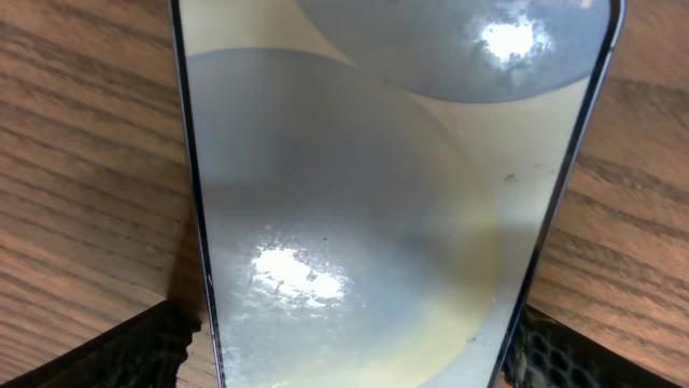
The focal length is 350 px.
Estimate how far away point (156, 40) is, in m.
0.068
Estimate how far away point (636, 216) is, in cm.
8.3
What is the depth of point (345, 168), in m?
0.078
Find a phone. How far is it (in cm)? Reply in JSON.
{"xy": [385, 114], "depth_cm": 7.3}
